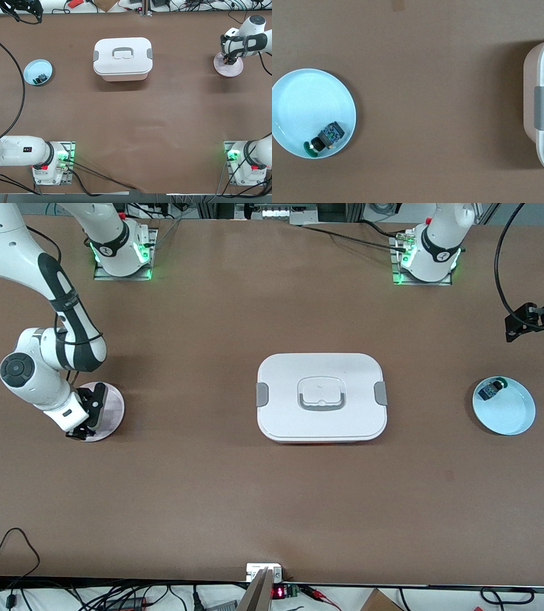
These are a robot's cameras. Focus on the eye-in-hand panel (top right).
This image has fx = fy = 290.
What's the light blue plate at (299,106)'s width?
19 cm
